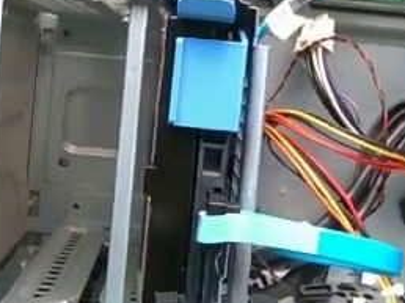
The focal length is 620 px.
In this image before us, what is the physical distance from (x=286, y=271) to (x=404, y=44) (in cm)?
13.9

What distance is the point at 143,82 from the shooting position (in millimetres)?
185

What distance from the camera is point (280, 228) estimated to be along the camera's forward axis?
0.179 metres

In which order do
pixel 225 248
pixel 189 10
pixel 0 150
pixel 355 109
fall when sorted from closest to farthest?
1. pixel 189 10
2. pixel 225 248
3. pixel 0 150
4. pixel 355 109

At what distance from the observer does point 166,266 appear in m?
0.191

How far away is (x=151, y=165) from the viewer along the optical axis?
187mm

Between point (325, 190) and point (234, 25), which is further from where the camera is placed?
point (325, 190)

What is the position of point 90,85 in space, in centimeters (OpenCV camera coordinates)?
(-6.1, -3.6, 33.3)

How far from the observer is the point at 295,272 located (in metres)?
0.281

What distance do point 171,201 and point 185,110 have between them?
2.8cm

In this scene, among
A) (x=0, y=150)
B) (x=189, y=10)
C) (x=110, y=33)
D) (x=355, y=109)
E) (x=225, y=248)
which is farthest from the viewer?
(x=110, y=33)

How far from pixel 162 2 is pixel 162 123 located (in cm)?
3.6

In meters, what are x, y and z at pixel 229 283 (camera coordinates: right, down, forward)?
(0.008, 0.041, 0.201)

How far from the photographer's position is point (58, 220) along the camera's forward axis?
0.342 meters

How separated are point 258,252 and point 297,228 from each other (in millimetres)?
104

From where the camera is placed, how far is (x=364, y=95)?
13.28 inches

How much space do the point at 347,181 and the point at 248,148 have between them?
0.542ft

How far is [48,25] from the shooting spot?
32.6cm

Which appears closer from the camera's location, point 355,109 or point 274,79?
point 355,109

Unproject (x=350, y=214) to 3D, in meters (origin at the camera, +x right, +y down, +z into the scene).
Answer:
(0.063, 0.026, 0.272)

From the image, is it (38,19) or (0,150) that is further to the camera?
(38,19)

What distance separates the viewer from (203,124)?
0.181m

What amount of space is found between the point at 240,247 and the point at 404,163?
107mm
